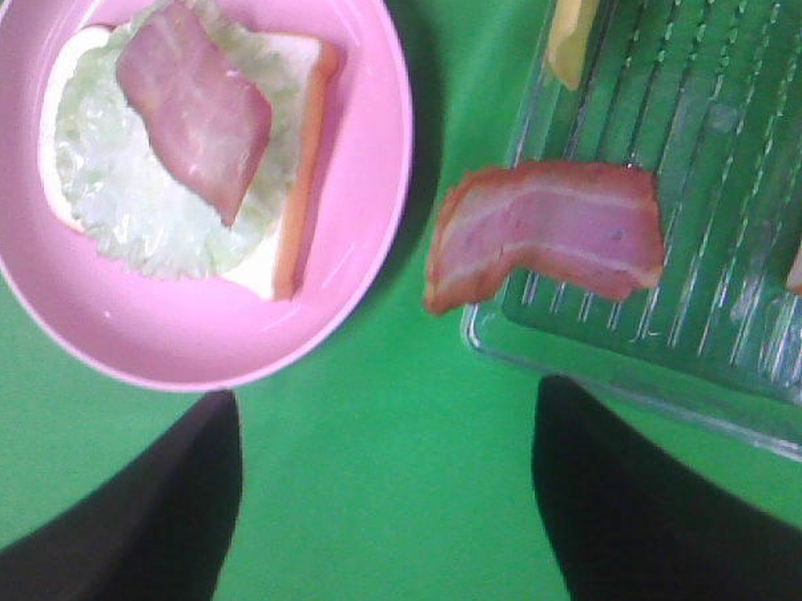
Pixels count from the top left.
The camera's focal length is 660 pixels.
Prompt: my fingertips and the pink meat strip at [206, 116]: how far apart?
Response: about 6.0 inches

